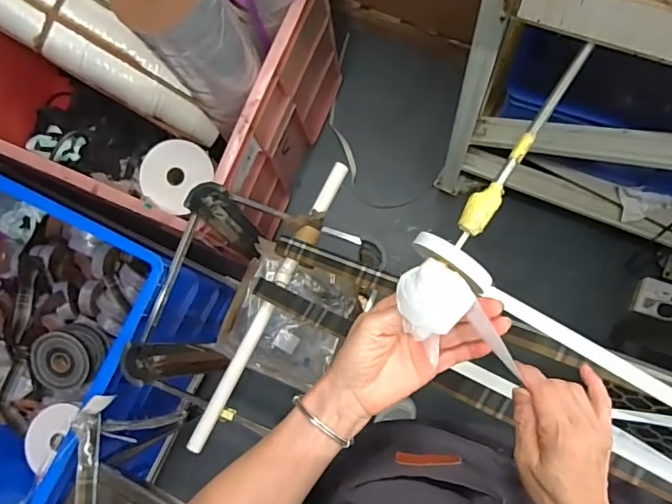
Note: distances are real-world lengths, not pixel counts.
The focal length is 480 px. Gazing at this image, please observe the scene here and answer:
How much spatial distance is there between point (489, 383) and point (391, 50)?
1.086m

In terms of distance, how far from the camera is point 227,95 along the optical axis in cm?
96.1

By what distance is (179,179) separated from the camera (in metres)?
1.085

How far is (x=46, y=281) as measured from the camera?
4.047ft

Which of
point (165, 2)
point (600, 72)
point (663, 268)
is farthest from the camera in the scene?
point (663, 268)

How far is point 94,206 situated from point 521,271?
1196mm

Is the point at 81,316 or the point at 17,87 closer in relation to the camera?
the point at 81,316

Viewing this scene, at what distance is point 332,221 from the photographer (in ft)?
4.544

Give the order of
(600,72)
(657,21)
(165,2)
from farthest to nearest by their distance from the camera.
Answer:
(600,72) > (165,2) > (657,21)

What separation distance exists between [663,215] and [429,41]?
27.42 inches

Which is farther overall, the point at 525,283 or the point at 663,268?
the point at 525,283

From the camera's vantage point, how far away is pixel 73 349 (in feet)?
3.595

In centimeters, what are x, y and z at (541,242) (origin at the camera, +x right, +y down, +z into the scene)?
(54.4, -1.9, 128.0)

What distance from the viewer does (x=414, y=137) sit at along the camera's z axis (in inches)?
52.48

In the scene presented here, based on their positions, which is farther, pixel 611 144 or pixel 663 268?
pixel 663 268

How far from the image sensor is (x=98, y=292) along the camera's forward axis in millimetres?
1225

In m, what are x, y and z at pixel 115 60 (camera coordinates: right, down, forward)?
(-0.502, -0.429, 1.142)

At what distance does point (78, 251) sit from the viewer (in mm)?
1254

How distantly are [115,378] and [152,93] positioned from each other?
70.6cm

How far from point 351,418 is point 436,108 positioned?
1092 mm

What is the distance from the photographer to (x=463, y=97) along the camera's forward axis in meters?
0.797

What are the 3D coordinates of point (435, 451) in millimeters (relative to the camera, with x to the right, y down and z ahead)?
(111, 221, 507)

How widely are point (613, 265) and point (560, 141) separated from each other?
0.515 meters
